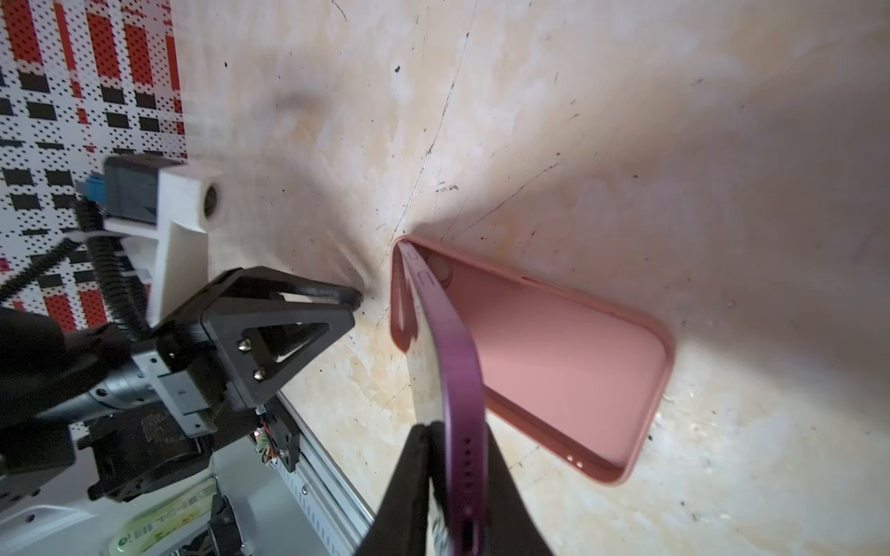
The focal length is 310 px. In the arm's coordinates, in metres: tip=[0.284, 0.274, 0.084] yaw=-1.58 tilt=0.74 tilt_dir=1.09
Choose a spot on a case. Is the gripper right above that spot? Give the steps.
Case: at (568, 366)
Going straight down, the gripper lands at: (541, 366)
Error right in the image: about 0.012 m
Error up in the image: about 0.004 m
Image right, in the arm's axes = (cos(yaw), sin(yaw)) = (cos(-1.58), sin(-1.58)) = (-0.009, -1.000)
Image up, in the arm's axes = (-sin(yaw), cos(yaw)) = (1.000, -0.009)
Move = error right * image right + error up * image up = 0.012 * (-0.009, -1.000) + 0.004 * (1.000, -0.009) = (0.004, -0.012) m
Target = tip + move = (0.284, 0.274) + (0.004, -0.012) = (0.288, 0.262) m
Length of the move = sqrt(0.004^2 + (-0.012)^2) = 0.013 m
Lined up (within 0.02 m)? 0.013 < 0.02, so yes
